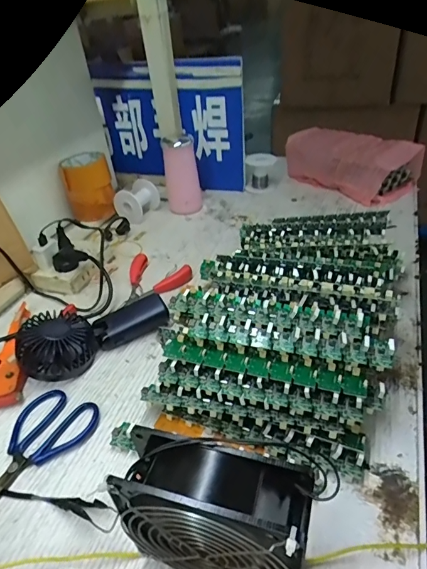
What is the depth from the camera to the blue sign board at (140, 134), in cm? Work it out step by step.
Edge pixels: (102, 123), (244, 123)
Physical size across the line of sight ≈ 28.7 cm
Apparent size = 244 − 102 = 142 px
Focal length ≈ 400 px
Depth = focal length × physical size / apparent size = 400 × 28.7 / 142 = 80.8 cm
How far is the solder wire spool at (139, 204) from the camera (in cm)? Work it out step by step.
Edge pixels: (118, 215), (154, 184)
Physical size across the line of sight ≈ 9.1 cm
Apparent size = √((154 − 118)² + (215 − 184)²) = 48 px
Depth = focal length × physical size / apparent size = 400 × 9.1 / 48 = 75.8 cm
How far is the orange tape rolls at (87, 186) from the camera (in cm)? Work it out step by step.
Edge pixels: (79, 153), (98, 220)
Physical size across the line of sight ≈ 13.4 cm
Apparent size = √((98 − 79)² + (220 − 153)²) = 70 px
Depth = focal length × physical size / apparent size = 400 × 13.4 / 70 = 76.6 cm
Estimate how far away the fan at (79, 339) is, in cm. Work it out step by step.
Edge pixels: (15, 353), (167, 324)
Physical size across the line of sight ≈ 19.4 cm
Apparent size = √((167 − 15)² + (353 − 324)²) = 155 px
Depth = focal length × physical size / apparent size = 400 × 19.4 / 155 = 50.1 cm
